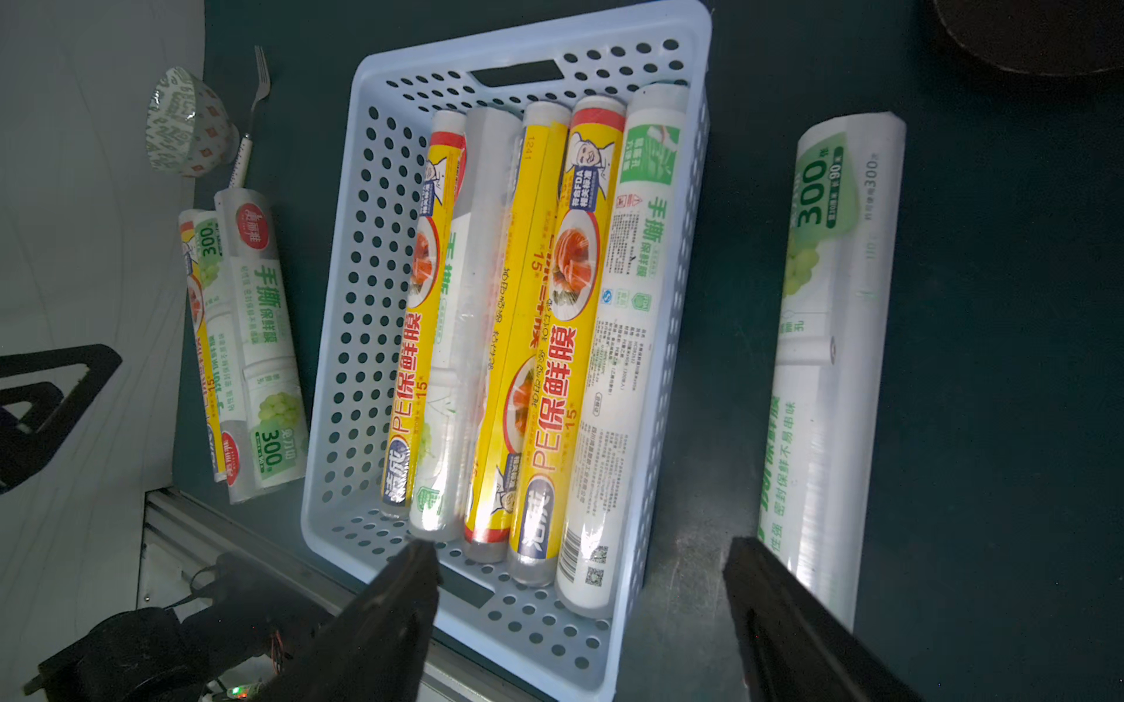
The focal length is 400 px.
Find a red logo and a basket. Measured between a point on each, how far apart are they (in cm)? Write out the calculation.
Red logo: pixel (252, 217), depth ≈ 42.0 cm
Basket: pixel (610, 52), depth ≈ 22.3 cm
Offset across the image ≈ 36.3 cm
Depth offset = 42.0 − 22.3 = 19.7 cm
Distance = √(offset across the image² + depth offset²) = √(36.3² + 19.7²) = 41.3 cm
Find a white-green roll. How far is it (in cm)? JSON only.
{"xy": [852, 150], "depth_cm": 19.6}
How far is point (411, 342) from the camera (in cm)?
31.3
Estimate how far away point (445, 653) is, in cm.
34.0
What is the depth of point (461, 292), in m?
0.284
